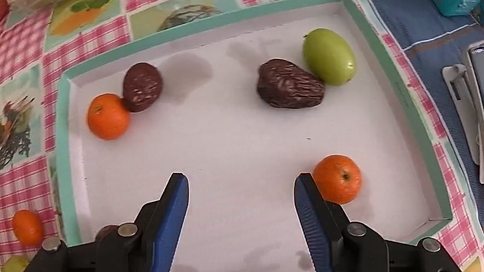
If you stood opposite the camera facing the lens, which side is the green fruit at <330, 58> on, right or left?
Left
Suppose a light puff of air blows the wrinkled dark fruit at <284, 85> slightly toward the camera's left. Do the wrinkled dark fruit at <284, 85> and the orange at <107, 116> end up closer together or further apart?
Closer together
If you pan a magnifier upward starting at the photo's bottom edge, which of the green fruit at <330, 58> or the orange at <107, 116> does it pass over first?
The orange
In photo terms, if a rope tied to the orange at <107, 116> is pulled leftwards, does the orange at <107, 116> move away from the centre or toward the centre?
Away from the centre
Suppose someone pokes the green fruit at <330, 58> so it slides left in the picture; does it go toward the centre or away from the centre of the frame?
Toward the centre
